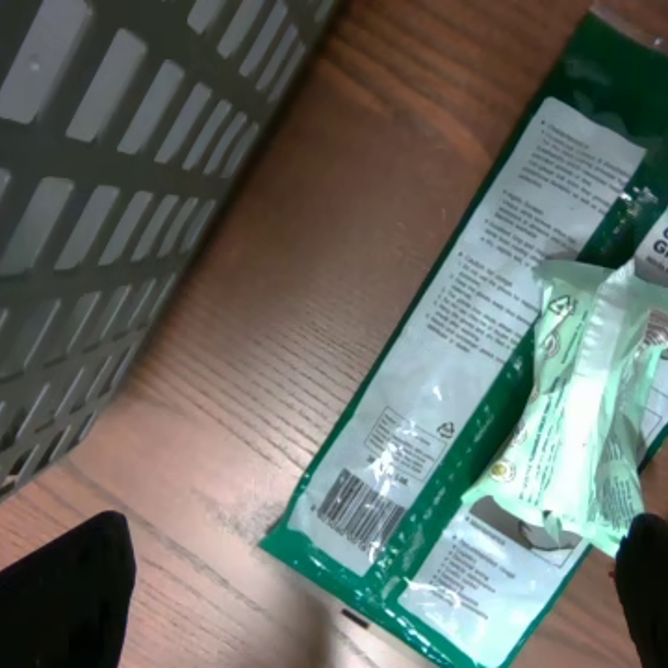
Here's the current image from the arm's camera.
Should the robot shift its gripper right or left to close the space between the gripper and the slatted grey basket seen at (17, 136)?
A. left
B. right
A. left
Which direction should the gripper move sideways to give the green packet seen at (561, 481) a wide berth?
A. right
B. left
B. left
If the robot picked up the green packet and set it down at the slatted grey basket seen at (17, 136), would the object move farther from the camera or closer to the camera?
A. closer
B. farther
A. closer
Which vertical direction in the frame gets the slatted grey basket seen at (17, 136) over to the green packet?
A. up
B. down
B. down
